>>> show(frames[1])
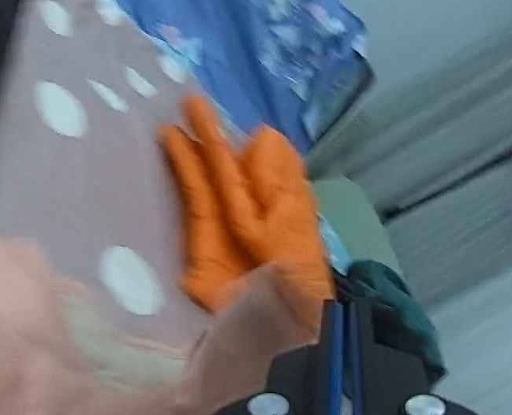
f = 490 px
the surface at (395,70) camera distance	168 cm
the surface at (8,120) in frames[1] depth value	36 cm
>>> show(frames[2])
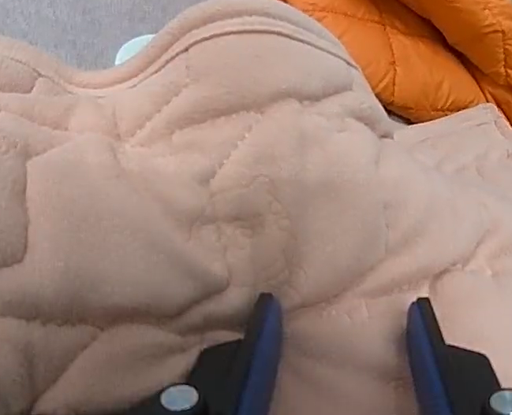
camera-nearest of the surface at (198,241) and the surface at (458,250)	the surface at (198,241)
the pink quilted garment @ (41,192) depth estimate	10 cm
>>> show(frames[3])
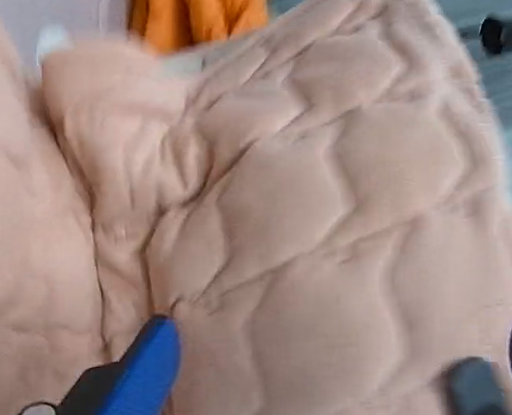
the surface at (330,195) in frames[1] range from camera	148 cm
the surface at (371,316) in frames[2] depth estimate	13 cm
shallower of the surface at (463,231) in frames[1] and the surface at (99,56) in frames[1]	the surface at (99,56) in frames[1]
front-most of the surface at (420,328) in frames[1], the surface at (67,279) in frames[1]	the surface at (67,279) in frames[1]
